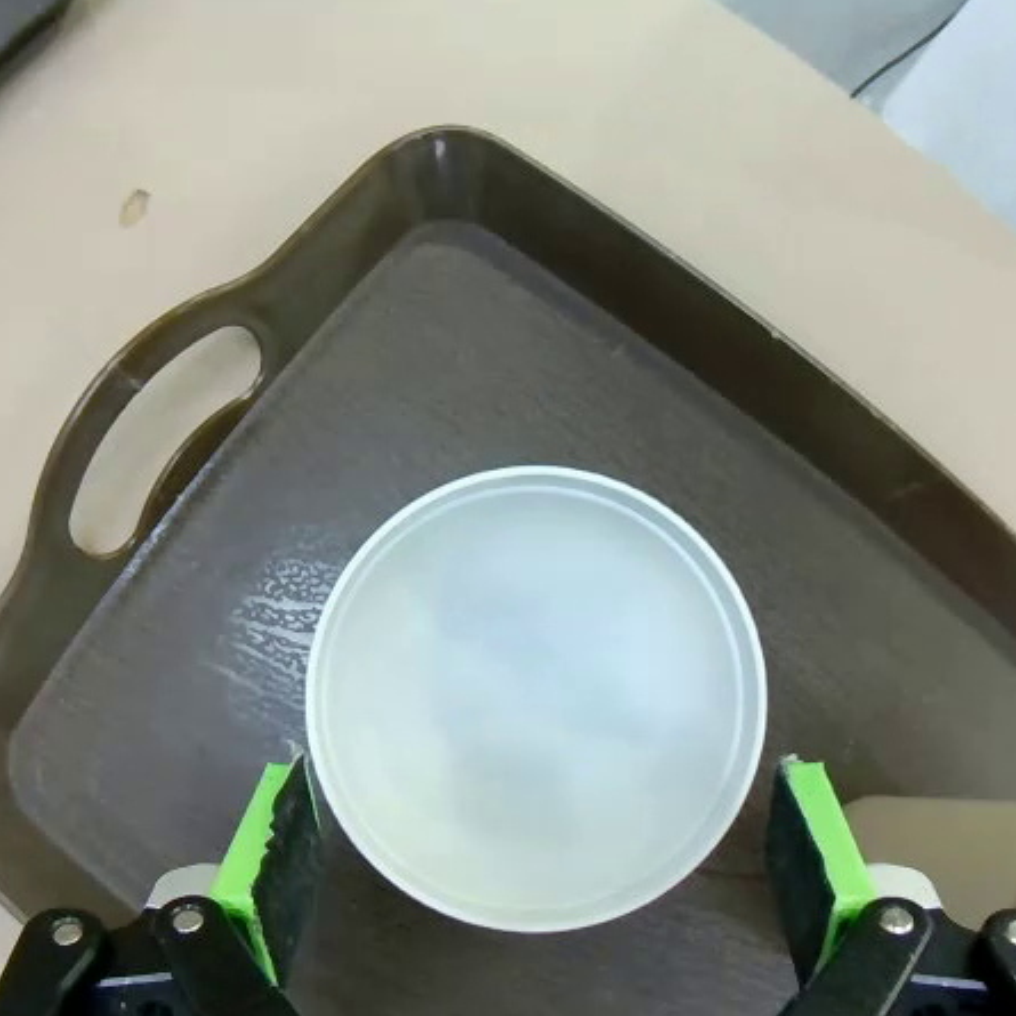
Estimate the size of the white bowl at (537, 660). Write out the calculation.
Real size ≈ 11.4 cm
Opposite edges: (536, 466), (536, 930)
Size in the image = 930 - 466 = 464 px
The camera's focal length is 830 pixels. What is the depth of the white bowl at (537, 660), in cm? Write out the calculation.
Distance from the camera = focal length · real size / size in the image = 830 · 11.4 / 464 = 20.4 cm
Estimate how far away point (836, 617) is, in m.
0.262
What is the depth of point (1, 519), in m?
0.235
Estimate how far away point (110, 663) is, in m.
0.231
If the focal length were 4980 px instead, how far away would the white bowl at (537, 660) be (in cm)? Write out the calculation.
Distance from the camera = focal length · real size / size in the image = 4980 · 11.4 / 464 = 122.4 cm
